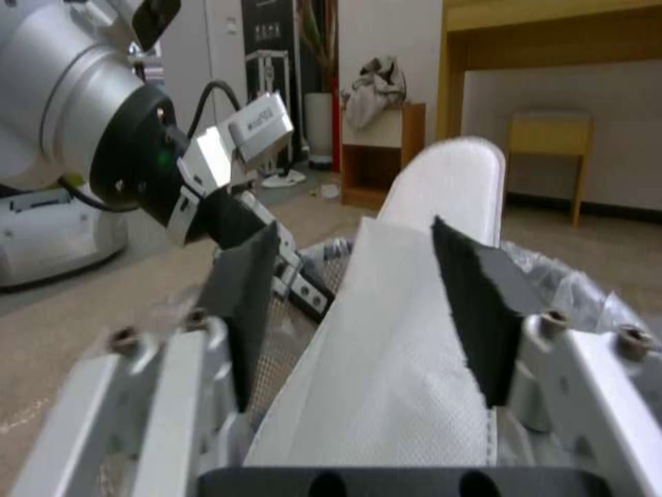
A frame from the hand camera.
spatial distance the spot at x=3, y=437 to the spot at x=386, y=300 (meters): 0.90
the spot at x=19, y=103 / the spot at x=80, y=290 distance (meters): 1.26
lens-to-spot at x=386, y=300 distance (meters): 0.21
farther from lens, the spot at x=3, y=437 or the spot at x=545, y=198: spot at x=545, y=198
